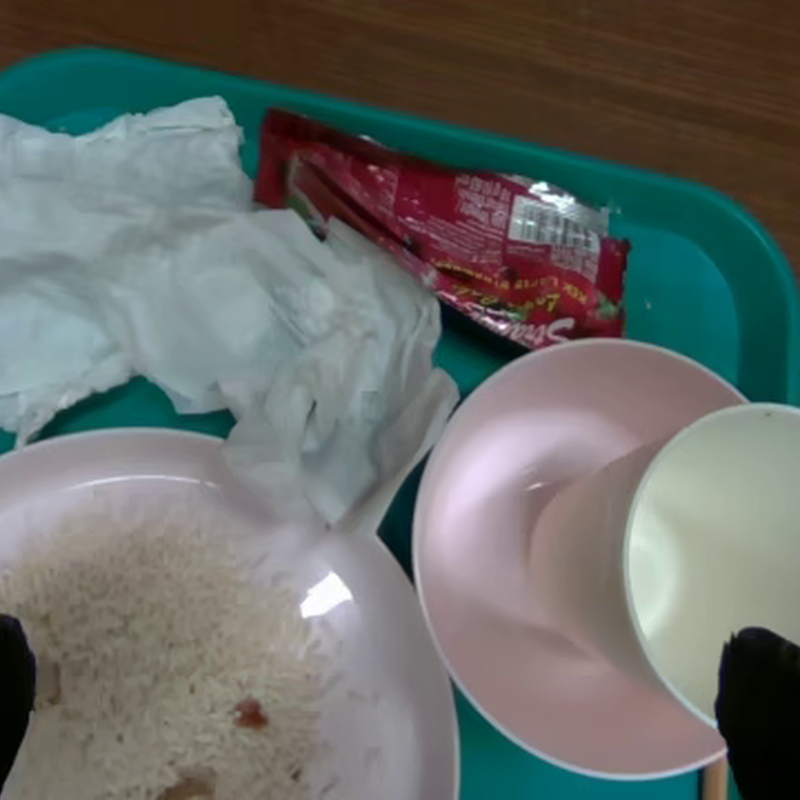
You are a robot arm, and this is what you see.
in-plane offset from the tool axis to the pale plate at [390, 712]: 0.004 m to the right; 0.106 m down
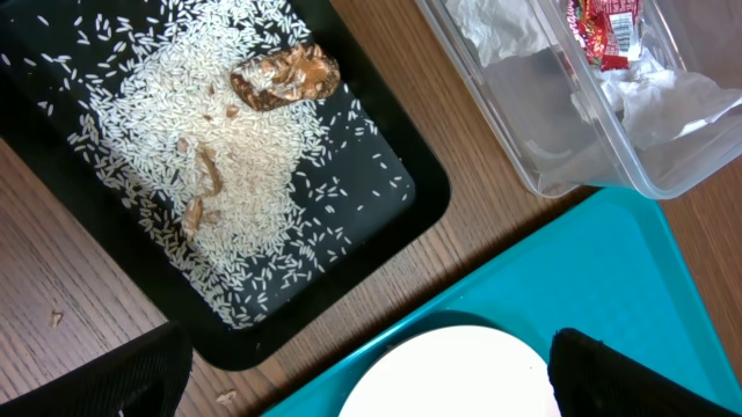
in-plane offset from the tool axis to the black tray at [235, 349]: 0.088 m to the left; 0.115 m down
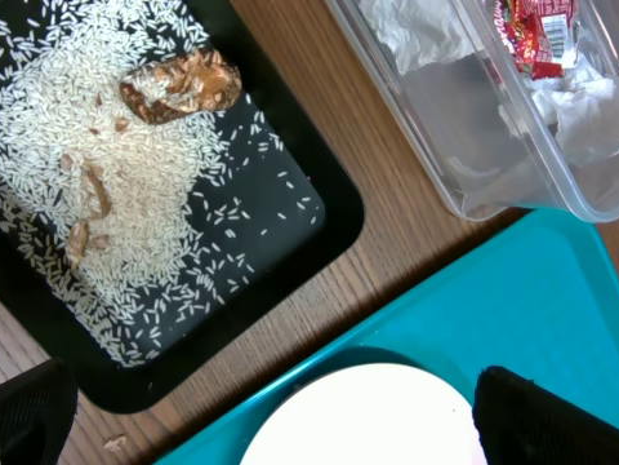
in-plane offset from the tool axis to the black tray at [125, 389]: 0.088 m to the left; 0.115 m down
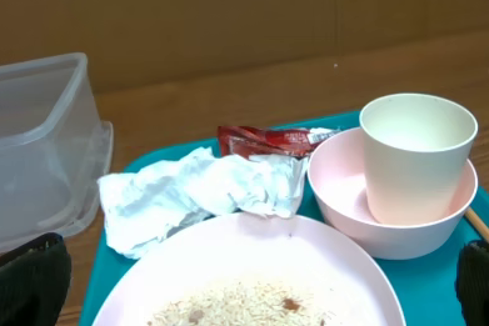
in-plane offset from the tool axis to the teal tray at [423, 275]: 0.108 m to the right; 0.148 m down
